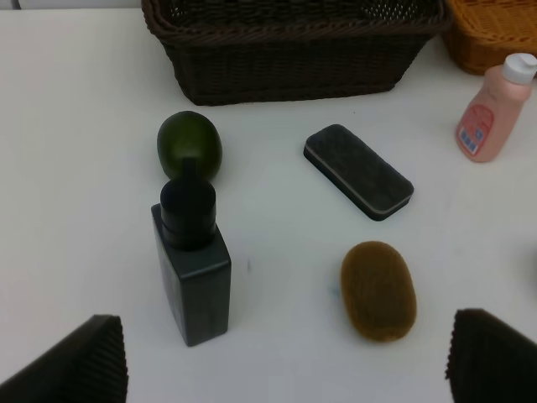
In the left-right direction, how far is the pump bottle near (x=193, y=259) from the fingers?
Maybe 5.0 cm left.

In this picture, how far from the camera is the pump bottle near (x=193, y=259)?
The depth is 30.3 cm.

